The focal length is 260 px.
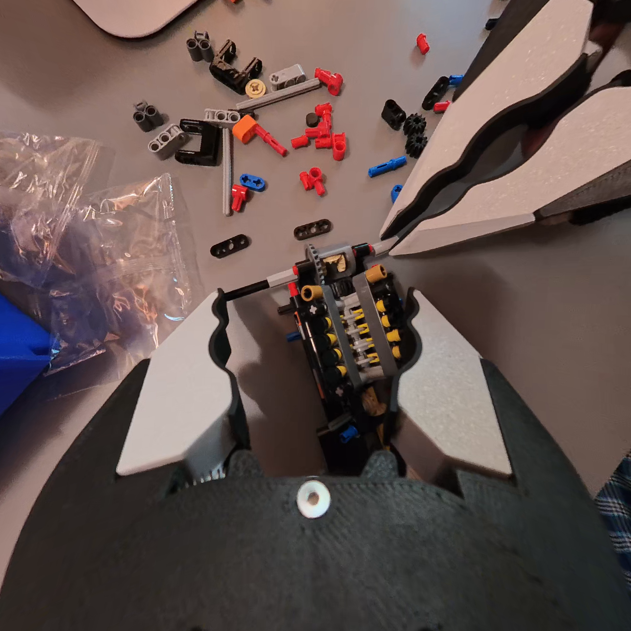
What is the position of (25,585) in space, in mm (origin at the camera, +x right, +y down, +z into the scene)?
(-47, 43, 43)

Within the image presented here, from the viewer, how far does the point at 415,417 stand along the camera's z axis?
6.8 cm

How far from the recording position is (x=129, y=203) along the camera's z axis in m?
0.161

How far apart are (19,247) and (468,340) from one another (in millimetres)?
266

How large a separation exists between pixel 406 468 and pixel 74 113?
10.32 inches

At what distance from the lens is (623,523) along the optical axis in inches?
6.83

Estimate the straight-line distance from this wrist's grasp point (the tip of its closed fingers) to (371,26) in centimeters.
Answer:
18.3

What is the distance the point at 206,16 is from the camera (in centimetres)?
17.5

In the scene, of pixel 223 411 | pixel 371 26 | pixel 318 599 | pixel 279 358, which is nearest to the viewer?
pixel 318 599

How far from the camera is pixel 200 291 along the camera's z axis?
16.0 cm

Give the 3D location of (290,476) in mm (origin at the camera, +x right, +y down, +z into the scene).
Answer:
(-14, 91, 151)

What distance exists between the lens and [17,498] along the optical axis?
0.478 ft

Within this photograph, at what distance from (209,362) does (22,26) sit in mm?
268

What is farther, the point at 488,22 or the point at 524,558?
the point at 488,22

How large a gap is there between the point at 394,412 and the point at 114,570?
0.061 m

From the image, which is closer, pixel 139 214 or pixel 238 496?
pixel 238 496

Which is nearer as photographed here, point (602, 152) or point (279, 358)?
point (602, 152)

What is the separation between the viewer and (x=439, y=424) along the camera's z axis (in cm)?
6.6

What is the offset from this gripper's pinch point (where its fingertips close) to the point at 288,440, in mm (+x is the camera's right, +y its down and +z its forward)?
(-16, 87, 1)

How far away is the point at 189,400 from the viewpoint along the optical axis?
2.85 inches

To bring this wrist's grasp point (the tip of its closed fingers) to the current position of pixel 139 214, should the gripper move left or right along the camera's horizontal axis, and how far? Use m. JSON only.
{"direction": "left", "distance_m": 0.106}

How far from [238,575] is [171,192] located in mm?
178

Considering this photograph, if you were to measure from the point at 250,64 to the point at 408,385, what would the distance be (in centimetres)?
20.8

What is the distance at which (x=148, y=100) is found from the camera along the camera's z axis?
0.554 ft

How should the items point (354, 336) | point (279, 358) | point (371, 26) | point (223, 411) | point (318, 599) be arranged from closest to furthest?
point (318, 599)
point (223, 411)
point (354, 336)
point (279, 358)
point (371, 26)

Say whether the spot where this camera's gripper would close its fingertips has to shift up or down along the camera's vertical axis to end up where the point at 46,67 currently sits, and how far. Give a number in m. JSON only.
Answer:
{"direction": "up", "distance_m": 0.143}

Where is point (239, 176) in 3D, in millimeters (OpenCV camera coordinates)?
(-48, -87, 166)
